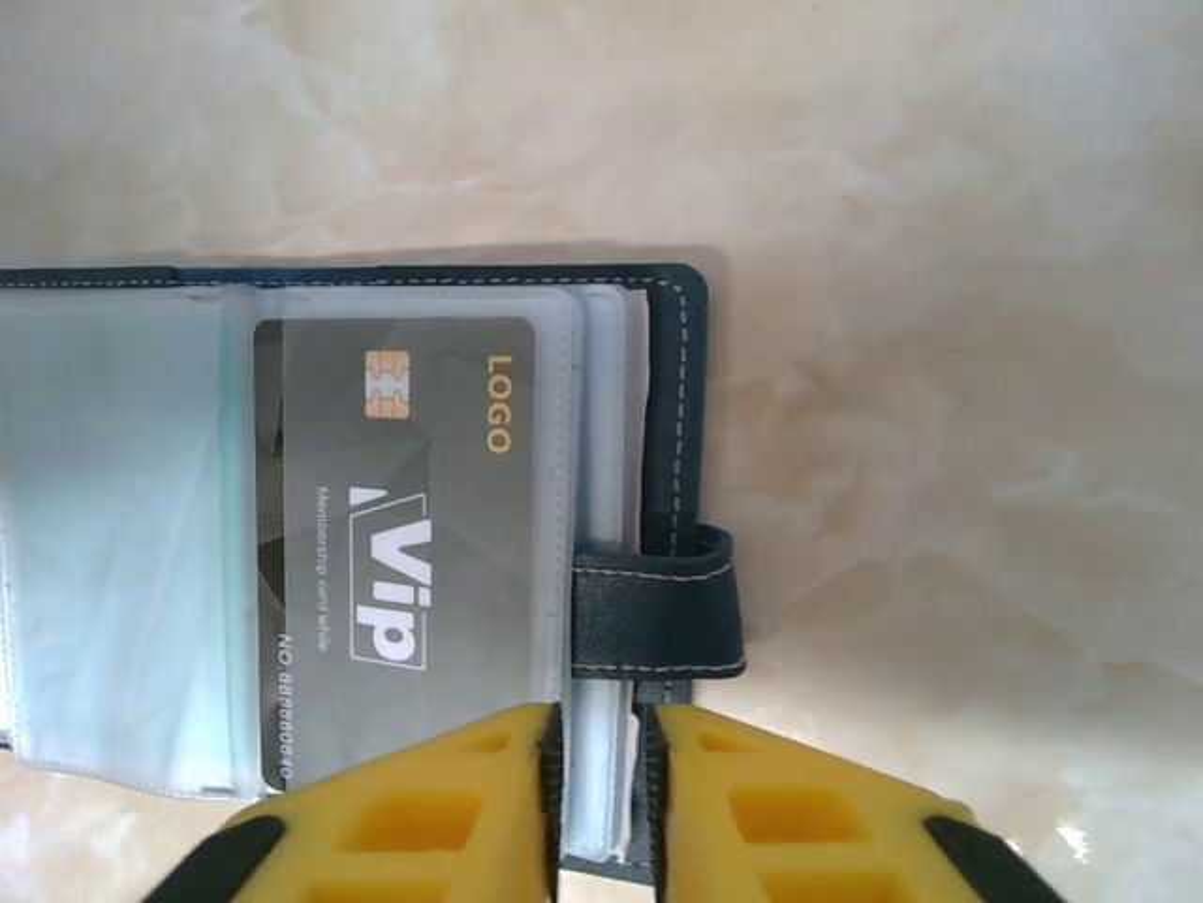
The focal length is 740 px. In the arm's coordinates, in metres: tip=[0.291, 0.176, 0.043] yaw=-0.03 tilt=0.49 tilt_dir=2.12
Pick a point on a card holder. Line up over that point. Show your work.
Card holder: pixel (641, 631)
Spot straight below the gripper: (646, 680)
Gap right in the picture ≈ 0.000 m
Gap up in the picture ≈ 0.007 m
Picture right, in the arm's axes = (cos(yaw), sin(yaw)) = (cos(-0.03), sin(-0.03)) = (1.000, -0.030)
Picture up, in the arm's axes = (-sin(yaw), cos(yaw)) = (0.030, 1.000)
Move = gap right × picture right + gap up × picture up = 0.000 × (1.000, -0.030) + 0.007 × (0.030, 1.000) = (0.000, 0.007) m
Target = tip + move = (0.291, 0.176) + (0.000, 0.007) = (0.291, 0.183) m
Length of the move = √(0.000² + 0.007²) = 0.007 m
Lined up before the move (within 0.02 m)? 0.007 < 0.02, so yes
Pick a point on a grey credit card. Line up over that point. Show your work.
Grey credit card: pixel (395, 424)
Spot straight below the gripper: (646, 680)
Gap right in the picture ≈ -0.041 m
Gap up in the picture ≈ 0.040 m
Picture right, in the arm's axes = (cos(yaw), sin(yaw)) = (cos(-0.03), sin(-0.03)) = (1.000, -0.030)
Picture up, in the arm's axes = (-sin(yaw), cos(yaw)) = (0.030, 1.000)
Move = gap right × picture right + gap up × picture up = -0.041 × (1.000, -0.030) + 0.040 × (0.030, 1.000) = (-0.040, 0.041) m
Target = tip + move = (0.291, 0.176) + (-0.040, 0.041) = (0.251, 0.217) m
Length of the move = √((-0.040)² + 0.041²) = 0.057 m
Lined up before the move (within 0.02 m)? 0.057 ≥ 0.02, so no
